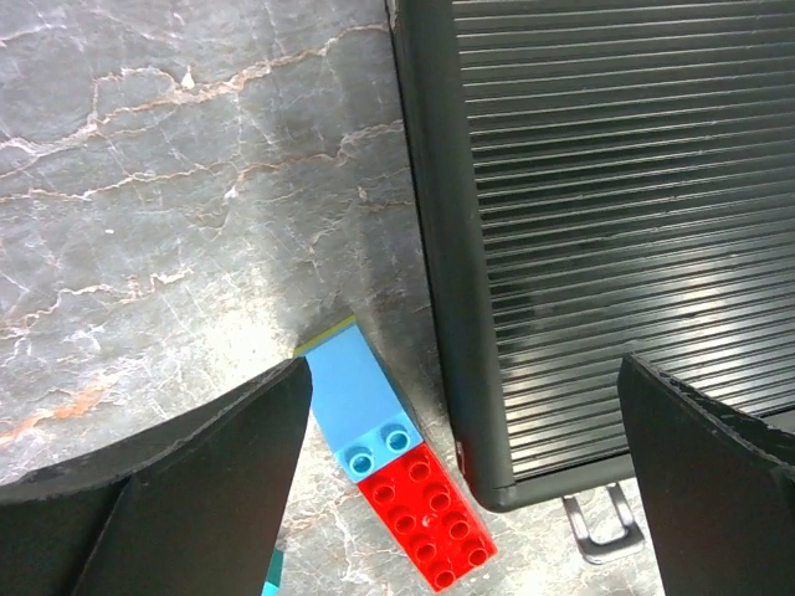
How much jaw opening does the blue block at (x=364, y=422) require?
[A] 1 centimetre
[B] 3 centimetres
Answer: B
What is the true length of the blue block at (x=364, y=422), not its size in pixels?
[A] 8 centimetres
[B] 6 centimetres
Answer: B
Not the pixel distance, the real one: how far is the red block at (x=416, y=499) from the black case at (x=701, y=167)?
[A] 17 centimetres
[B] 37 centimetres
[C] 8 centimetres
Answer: A
